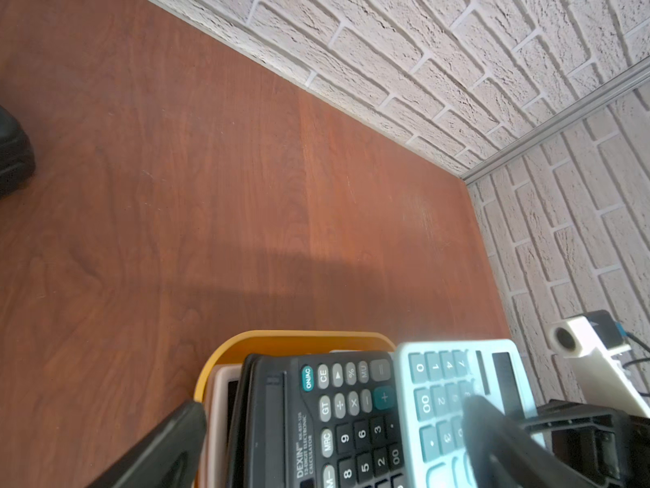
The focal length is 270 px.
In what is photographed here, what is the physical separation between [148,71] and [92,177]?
0.162 meters

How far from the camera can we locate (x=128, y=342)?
25.1 cm

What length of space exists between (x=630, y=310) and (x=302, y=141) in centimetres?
73.1

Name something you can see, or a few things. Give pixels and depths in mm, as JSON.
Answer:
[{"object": "black calculator", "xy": [332, 422], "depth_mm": 204}]

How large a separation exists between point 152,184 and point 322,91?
39.7 centimetres

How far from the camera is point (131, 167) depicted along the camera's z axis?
0.306 meters

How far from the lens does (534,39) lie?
1.700 ft

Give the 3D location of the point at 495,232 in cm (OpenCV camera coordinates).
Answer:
(49.9, -3.2, 77.9)

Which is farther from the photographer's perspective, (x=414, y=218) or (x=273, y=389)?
(x=414, y=218)

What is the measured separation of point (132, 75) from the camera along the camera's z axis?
34.5 centimetres

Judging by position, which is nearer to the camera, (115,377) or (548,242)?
(115,377)

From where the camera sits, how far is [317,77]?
560 millimetres

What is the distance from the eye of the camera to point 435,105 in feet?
2.093

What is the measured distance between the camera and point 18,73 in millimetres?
279

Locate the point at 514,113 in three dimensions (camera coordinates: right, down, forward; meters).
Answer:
(0.476, -0.305, 0.671)

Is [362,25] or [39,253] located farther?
[362,25]

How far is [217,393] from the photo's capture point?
0.212 metres

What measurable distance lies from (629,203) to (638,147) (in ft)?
0.375
